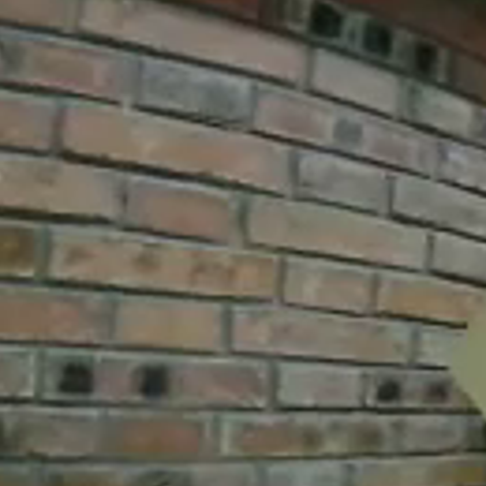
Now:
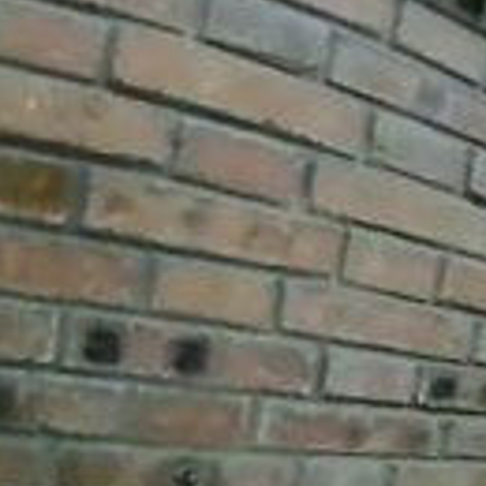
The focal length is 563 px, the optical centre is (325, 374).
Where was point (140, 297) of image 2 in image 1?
[104, 333]
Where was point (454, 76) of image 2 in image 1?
[368, 112]
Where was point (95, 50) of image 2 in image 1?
[46, 126]
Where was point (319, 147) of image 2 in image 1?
[250, 189]
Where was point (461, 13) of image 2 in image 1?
[370, 54]
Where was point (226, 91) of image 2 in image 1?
[163, 149]
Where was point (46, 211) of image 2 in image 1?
[17, 267]
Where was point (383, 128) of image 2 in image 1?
[307, 166]
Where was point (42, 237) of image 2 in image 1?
[15, 289]
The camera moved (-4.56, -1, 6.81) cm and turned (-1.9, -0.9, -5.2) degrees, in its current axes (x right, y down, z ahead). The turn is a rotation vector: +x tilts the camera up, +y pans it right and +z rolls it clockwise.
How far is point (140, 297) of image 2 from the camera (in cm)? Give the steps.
Same point in image 1: (104, 333)
Lens distortion: too large to triangulate
Depth: about 47.3 cm
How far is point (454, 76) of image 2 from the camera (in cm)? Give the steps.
Same point in image 1: (368, 112)
Lens distortion: too large to triangulate
Depth: about 53.7 cm
